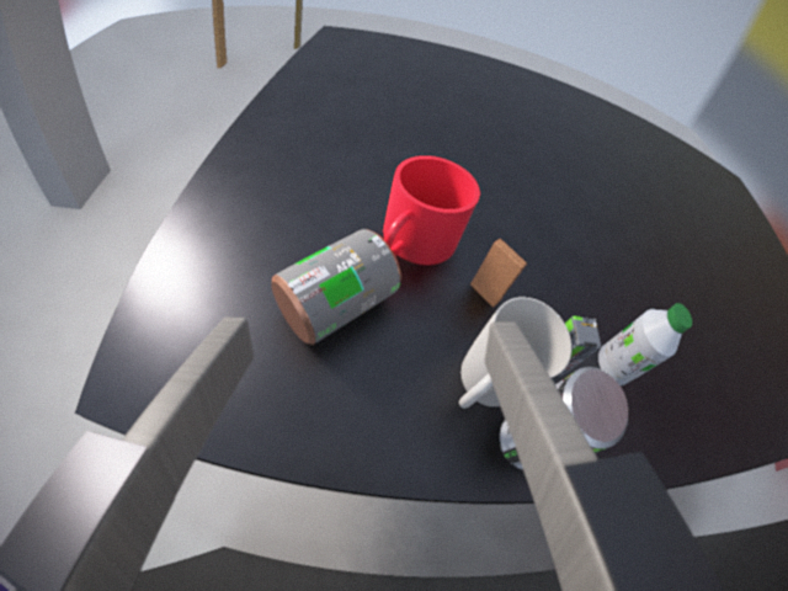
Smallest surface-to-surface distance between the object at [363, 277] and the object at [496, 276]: 0.098 meters
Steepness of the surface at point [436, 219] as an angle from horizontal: 90 deg
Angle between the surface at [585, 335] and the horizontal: 0 deg
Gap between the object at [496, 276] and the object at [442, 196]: 0.043 meters
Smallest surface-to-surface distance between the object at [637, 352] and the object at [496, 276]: 0.150 meters
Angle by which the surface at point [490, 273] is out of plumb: 0 deg
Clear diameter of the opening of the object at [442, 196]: 0.087 meters
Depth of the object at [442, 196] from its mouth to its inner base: 0.082 meters
